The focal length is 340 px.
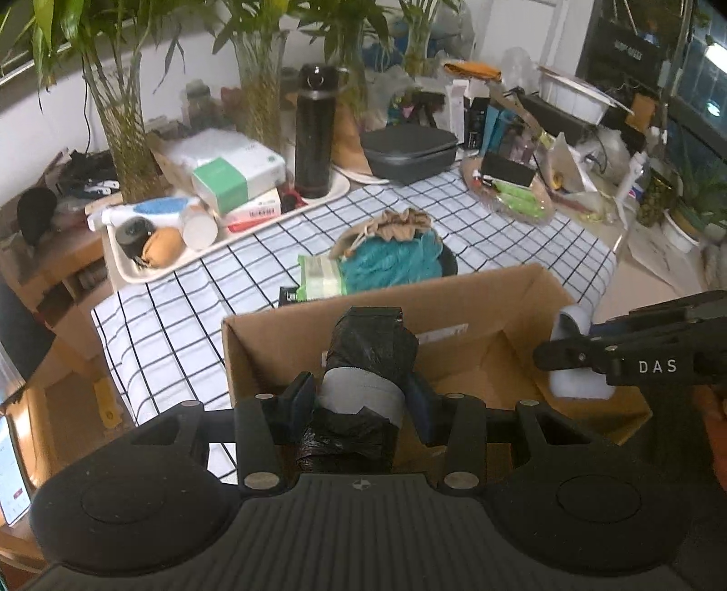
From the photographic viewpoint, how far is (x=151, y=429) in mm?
72

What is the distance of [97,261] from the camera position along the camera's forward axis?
65.5 centimetres

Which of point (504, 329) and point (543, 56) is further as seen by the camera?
point (543, 56)

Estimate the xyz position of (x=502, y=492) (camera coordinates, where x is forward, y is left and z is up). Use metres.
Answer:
(0.054, -0.027, -0.037)

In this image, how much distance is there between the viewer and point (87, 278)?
2.150 feet

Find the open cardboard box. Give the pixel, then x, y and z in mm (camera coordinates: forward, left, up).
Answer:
[491,291], at (264, -108, 10)

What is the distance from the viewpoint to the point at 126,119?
0.383 meters

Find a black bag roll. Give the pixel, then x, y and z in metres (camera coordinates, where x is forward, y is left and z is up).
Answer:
[364,364], at (0.139, -0.001, -0.025)

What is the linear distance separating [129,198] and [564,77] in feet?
3.440

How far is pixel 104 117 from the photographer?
0.356m

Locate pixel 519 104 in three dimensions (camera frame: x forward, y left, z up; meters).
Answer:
(0.725, -0.430, 0.539)

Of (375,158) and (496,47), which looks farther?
(496,47)

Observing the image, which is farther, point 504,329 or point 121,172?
point 121,172

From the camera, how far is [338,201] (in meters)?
0.587

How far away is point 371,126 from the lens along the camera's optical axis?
79.4cm

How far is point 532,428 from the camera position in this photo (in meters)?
0.076

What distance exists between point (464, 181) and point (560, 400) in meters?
0.562

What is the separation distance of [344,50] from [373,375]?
0.729 m

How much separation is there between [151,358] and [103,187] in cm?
51.8

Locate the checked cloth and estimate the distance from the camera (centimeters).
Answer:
(182, 318), 38.7 centimeters
